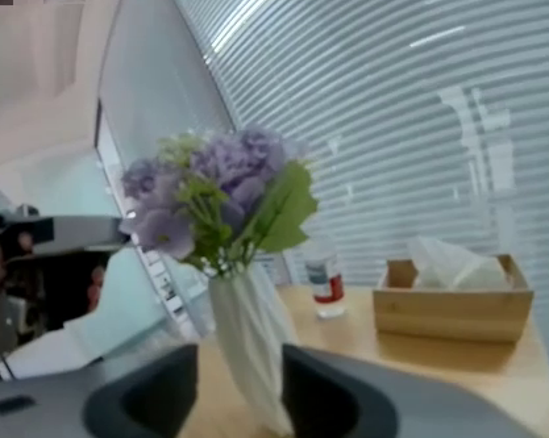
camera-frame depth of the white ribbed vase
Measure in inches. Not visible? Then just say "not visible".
5.0
